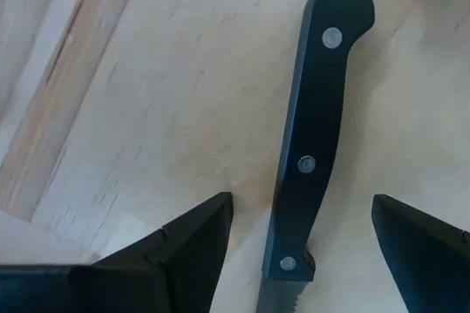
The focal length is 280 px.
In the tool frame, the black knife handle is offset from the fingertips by 8 millimeters to the right, 65 millimeters up and 8 millimeters back.
